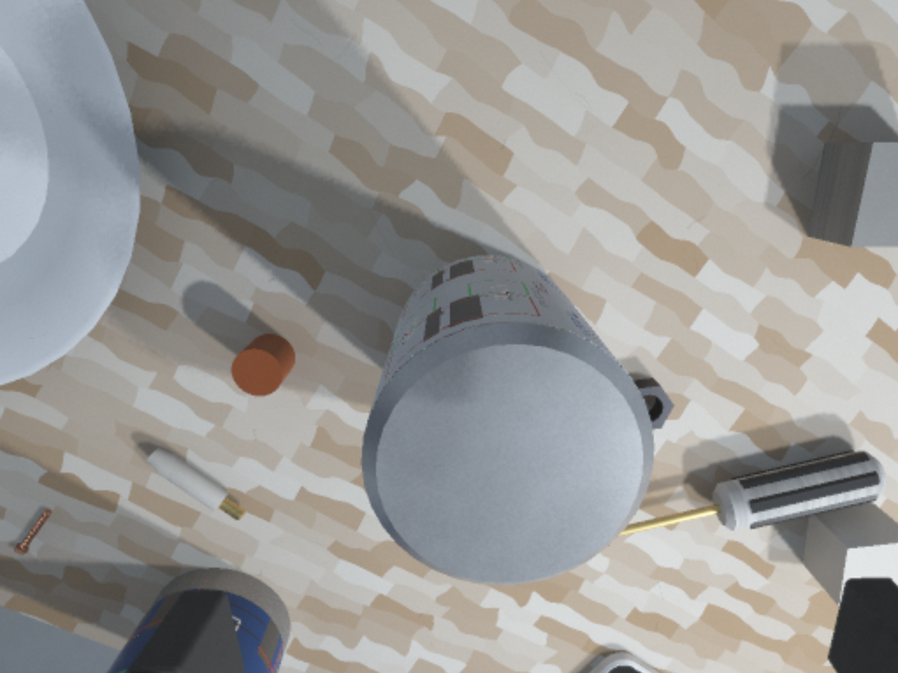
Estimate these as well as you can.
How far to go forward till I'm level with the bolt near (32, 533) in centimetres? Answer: 14.9 cm.
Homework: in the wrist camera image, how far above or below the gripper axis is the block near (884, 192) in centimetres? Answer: Up: 5.7 cm.
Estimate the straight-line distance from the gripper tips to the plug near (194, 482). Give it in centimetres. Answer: 20.7 cm.
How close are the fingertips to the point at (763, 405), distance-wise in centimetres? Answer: 20.9 cm.
